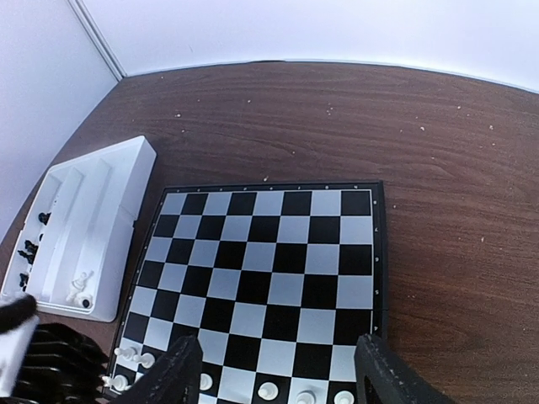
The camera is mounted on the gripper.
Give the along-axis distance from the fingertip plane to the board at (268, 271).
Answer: Roughly 15.7 centimetres
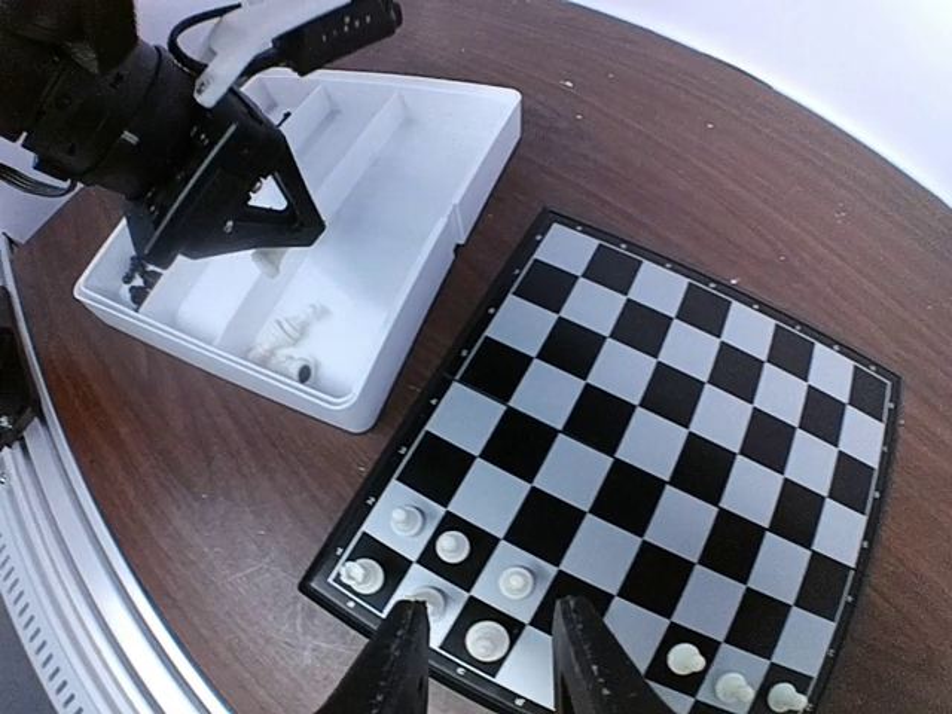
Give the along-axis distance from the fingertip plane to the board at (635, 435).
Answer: Roughly 15.6 centimetres
